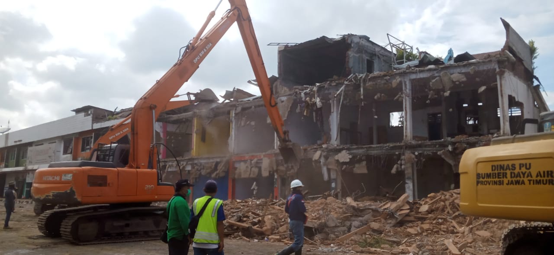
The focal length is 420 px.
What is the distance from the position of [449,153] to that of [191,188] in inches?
654

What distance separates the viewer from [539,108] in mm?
21375

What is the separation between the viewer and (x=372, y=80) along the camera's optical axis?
19.9 m

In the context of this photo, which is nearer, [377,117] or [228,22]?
[228,22]

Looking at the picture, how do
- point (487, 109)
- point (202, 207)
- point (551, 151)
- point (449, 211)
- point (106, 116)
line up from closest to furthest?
1. point (551, 151)
2. point (202, 207)
3. point (449, 211)
4. point (487, 109)
5. point (106, 116)

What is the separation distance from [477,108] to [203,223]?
20445 mm

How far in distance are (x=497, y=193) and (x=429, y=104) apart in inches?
765

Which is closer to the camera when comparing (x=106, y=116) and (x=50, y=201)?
(x=50, y=201)

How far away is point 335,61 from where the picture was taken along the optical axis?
26.7 m

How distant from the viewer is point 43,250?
8883 millimetres

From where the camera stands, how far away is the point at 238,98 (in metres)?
27.6

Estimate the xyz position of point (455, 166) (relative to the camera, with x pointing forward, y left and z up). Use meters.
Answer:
(17.20, -7.28, -1.57)

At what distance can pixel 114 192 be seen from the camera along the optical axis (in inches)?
383

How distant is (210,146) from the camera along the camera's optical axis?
2927 centimetres

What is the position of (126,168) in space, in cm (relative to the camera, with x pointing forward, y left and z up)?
(1002, 358, -98)

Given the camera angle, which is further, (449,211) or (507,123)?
(507,123)

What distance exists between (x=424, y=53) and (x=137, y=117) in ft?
49.0

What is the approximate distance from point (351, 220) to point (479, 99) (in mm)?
13438

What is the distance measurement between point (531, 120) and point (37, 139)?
40.6m

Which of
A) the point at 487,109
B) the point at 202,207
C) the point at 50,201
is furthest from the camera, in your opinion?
the point at 487,109

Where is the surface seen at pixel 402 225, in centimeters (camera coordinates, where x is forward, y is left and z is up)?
(1159, -344, -269)

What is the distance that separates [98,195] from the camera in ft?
31.0

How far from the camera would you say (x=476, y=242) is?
9344mm
